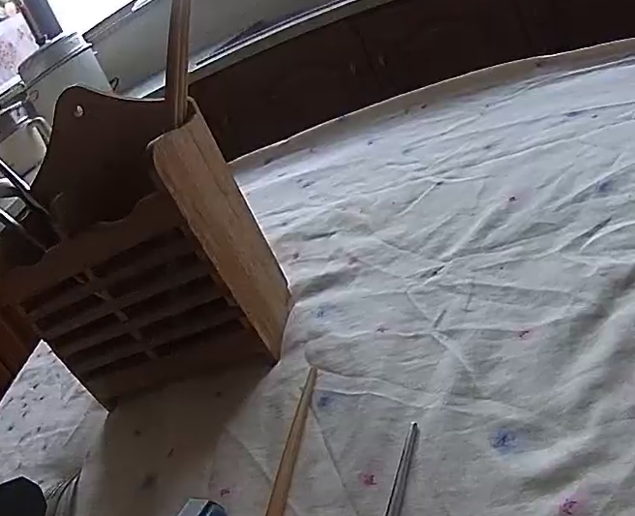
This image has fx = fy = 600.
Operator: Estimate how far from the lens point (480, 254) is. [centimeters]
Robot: 32.7 centimeters
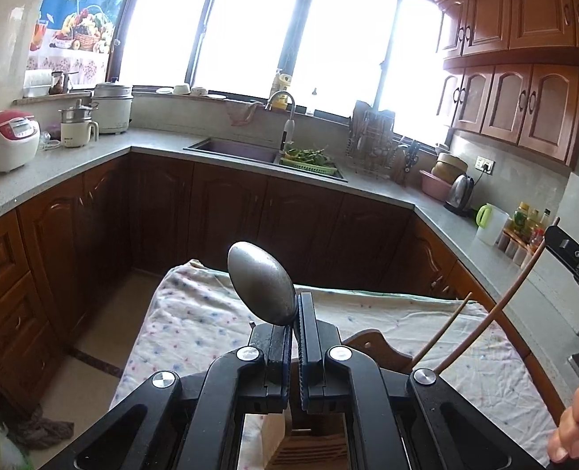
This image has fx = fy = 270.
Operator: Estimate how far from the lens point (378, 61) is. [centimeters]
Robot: 157.1 centimeters
